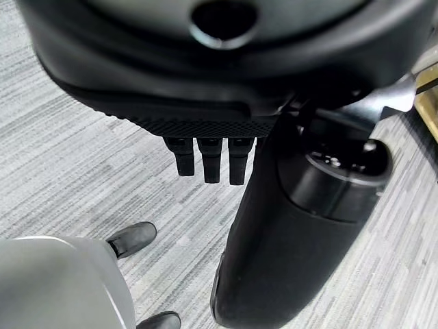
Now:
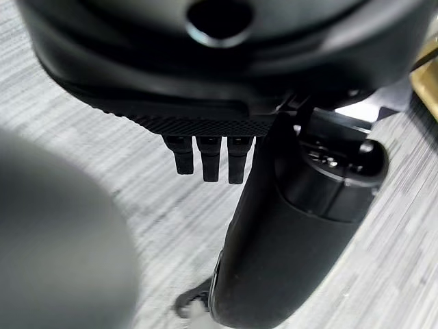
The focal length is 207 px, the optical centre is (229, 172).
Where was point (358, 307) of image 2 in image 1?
[382, 283]
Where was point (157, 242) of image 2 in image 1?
hidden
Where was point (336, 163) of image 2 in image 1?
on the gripper
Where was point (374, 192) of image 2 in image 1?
on the gripper
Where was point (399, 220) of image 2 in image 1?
[405, 213]
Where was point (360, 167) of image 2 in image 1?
on the gripper
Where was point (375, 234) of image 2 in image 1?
[390, 224]
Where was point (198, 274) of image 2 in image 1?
hidden
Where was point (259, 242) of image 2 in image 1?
on the gripper
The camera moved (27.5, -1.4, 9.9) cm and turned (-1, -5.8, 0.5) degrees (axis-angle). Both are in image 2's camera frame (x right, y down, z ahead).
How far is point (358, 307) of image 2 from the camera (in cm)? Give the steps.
Match in image 1: (382, 283)
Lens distortion: small
Corrected for the turn = (382, 283) rotated by (1, 5.8, -0.5) degrees = (416, 286)
Disparity in x = 416 - 358 = 58 px
Pixels from centre = 416 - 229 = 187 px
Depth = (focal length × move right - pixels from centre × move ahead) / disparity = (207 × 27.5 - 187 × 9.9) / 58 = (5692.5 - 1851.3) / 58 = 3841.2 / 58 = 66.2 cm
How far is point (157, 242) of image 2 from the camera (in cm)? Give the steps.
Match in image 1: hidden, so can't triangulate
Estimated depth ≈ 51.4 cm
